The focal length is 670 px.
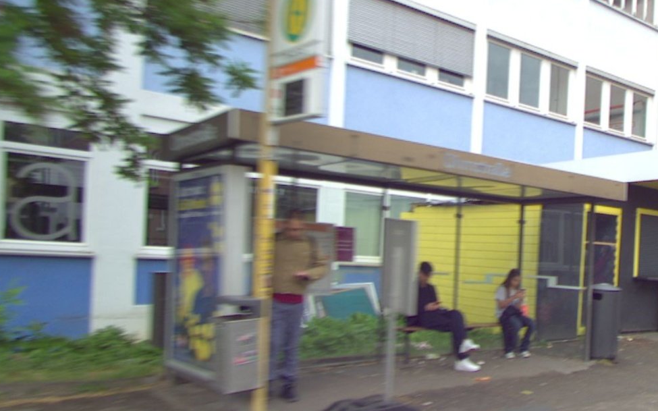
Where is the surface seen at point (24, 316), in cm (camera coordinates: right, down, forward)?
(-424, 156, 1033)

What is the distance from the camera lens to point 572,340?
10499 millimetres

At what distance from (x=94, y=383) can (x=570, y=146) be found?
1326cm

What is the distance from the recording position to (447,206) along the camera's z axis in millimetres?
12446

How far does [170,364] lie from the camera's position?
7.17 m

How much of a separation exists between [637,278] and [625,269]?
0.42 metres

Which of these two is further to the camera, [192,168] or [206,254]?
[206,254]

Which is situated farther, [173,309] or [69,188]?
[69,188]

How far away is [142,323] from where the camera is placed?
10016 mm

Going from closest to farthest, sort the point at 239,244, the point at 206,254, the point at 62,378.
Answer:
the point at 239,244
the point at 62,378
the point at 206,254

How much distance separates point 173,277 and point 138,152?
1559 mm

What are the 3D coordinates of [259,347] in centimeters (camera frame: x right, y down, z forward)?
(-55, 112, 556)

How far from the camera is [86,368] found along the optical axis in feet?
25.0

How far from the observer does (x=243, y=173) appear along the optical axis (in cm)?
621

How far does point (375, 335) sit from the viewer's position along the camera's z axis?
10.2m

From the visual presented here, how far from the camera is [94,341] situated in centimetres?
952

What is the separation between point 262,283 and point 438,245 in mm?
6481

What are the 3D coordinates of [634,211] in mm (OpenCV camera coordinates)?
(5498, 69, 11425)

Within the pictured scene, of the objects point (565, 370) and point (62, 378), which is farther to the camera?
point (565, 370)

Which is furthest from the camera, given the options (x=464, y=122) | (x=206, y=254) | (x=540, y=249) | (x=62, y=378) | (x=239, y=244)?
(x=464, y=122)

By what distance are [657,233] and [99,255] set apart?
9634 millimetres

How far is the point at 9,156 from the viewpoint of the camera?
10.4m

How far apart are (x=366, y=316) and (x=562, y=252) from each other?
3548 mm
